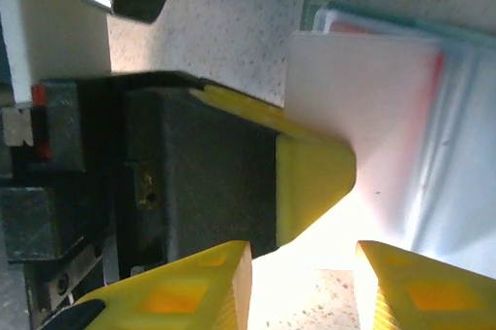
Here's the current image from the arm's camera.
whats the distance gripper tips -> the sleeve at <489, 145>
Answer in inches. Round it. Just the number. 3
